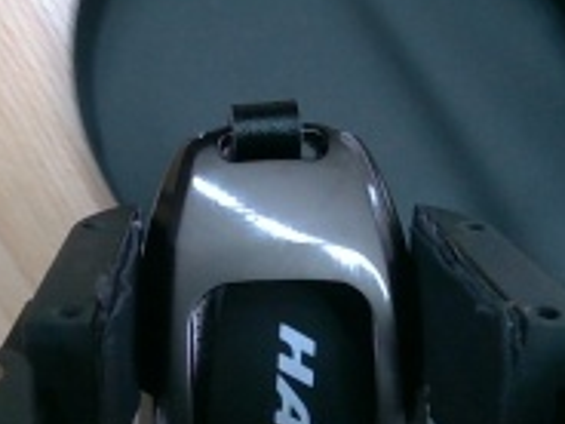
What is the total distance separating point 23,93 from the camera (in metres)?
0.20

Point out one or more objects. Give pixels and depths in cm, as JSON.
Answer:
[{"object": "glossy black car key fob", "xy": [277, 314], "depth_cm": 8.7}, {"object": "dark oval tray", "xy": [492, 84], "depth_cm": 21.6}]

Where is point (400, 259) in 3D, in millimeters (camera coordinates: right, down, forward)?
(16, 7, 94)

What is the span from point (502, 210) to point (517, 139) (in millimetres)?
23

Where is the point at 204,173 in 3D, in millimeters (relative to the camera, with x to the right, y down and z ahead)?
(-11, -5, 94)

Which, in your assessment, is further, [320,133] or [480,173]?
[480,173]

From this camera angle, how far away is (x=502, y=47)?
0.22m

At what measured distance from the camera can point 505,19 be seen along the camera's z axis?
0.22 metres

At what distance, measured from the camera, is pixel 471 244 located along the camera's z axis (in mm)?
89

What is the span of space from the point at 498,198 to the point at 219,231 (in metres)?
0.14

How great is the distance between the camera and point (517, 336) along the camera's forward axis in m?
0.07

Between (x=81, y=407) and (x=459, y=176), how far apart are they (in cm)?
16.2

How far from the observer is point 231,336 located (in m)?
0.09

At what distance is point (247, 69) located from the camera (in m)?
0.21

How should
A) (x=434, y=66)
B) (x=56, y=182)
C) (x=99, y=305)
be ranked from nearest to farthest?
(x=99, y=305) → (x=56, y=182) → (x=434, y=66)

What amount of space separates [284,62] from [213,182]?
4.82 inches

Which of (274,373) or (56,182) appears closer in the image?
(274,373)

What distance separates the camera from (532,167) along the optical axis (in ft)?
0.70
